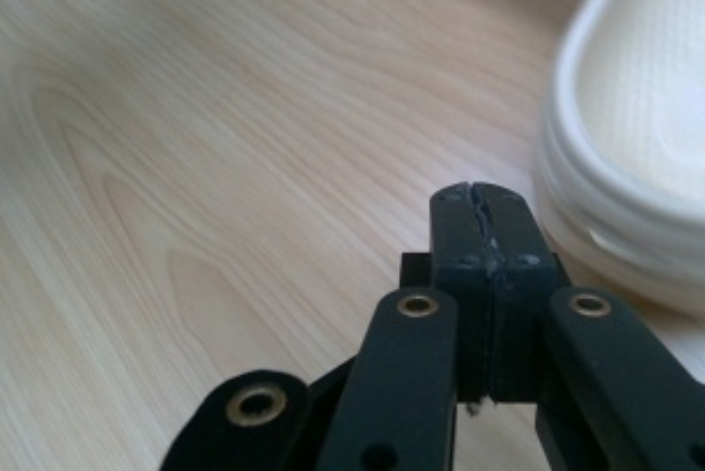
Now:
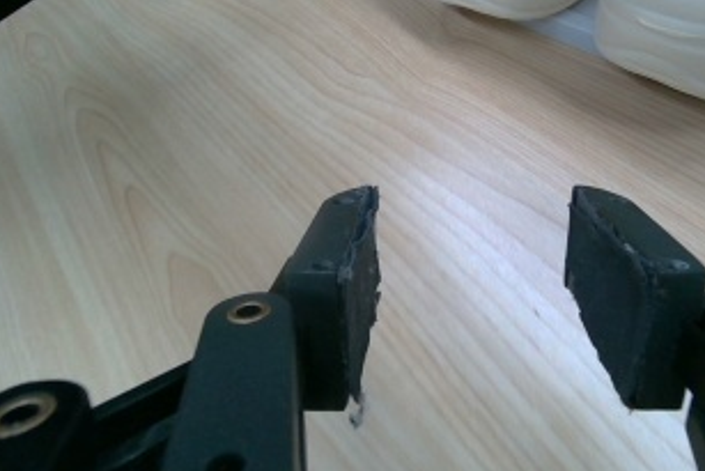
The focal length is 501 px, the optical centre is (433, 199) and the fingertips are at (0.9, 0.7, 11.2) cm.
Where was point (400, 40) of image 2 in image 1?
out of view
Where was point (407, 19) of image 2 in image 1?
out of view
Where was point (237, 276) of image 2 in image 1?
[254, 273]
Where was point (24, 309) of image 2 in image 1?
out of view
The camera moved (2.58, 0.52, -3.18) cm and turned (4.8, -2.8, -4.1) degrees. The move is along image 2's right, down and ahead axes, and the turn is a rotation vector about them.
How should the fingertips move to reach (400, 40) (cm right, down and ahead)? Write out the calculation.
In image 1: out of view, so can't triangulate
Depth by eye ≈ 27.4 cm
Right of the camera = (x − centre x) × depth / focal length = (400 − 433) × 27.4 / 501 = -1.8 cm
Down from the camera = (y − centre y) × depth / focal length = (40 − 199) × 27.4 / 501 = -8.7 cm
From the fingertips = (right, down, depth) − fingertips = (-1.8, -8.7, 27.4) − (0.9, 0.7, 11.2) = (-2.7, -9.4, 16.2) cm
Would the fingertips close on that exact spot? no
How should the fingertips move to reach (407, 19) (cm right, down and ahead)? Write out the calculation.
In image 1: out of view, so can't triangulate
Depth by eye ≈ 28.1 cm
Right of the camera = (x − centre x) × depth / focal length = (407 − 433) × 28.1 / 501 = -1.5 cm
Down from the camera = (y − centre y) × depth / focal length = (19 − 199) × 28.1 / 501 = -10.1 cm
From the fingertips = (right, down, depth) − fingertips = (-1.5, -10.1, 28.1) − (0.9, 0.7, 11.2) = (-2.4, -10.8, 16.9) cm
Would the fingertips close on that exact spot? no
